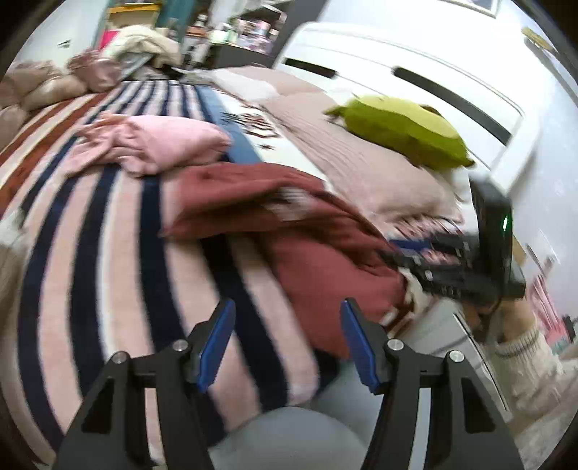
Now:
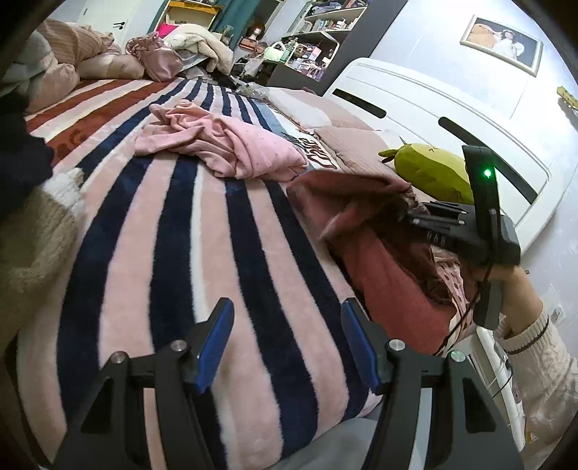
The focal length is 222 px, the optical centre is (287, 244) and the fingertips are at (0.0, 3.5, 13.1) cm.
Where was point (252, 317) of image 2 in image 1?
[148, 310]
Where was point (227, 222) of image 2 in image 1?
[137, 221]
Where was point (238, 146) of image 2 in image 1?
[147, 143]
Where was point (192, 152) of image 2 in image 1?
[112, 160]
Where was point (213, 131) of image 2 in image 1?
[126, 135]
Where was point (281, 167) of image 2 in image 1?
[198, 151]
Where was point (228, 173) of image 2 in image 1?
[143, 171]
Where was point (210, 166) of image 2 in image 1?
[127, 169]
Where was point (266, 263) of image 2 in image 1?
[167, 254]
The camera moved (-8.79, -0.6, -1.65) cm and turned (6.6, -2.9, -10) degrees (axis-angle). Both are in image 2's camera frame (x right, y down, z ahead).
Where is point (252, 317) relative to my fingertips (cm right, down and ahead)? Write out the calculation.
Same point in image 1: (148, 310)
Lens distortion: too large to triangulate
Depth by eye ≈ 16.3 cm
Right of the camera ≈ -2.7 cm
Down from the camera ≈ 5.6 cm
From the fingertips = (right, down, depth) - fingertips = (-2.7, 5.6, 16.3) - (0.0, 3.5, 13.1) = (-2.7, 2.1, 3.2) cm
Would closing now pinch that exact spot? no
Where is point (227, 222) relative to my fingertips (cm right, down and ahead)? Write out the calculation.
Same point in image 1: (137, 221)
Lens distortion: too large to triangulate
Depth by eye ≈ 22.8 cm
Right of the camera = (x - centre x) × depth / focal length = (227 - 287) × 22.8 / 222 = -6.2 cm
Down from the camera = (y - centre y) × depth / focal length = (222 - 244) × 22.8 / 222 = -2.3 cm
From the fingertips = (right, down, depth) - fingertips = (-6.2, -2.3, 22.8) - (0.0, 3.5, 13.1) = (-6.2, -5.8, 9.7) cm
Would closing now pinch that exact spot? no
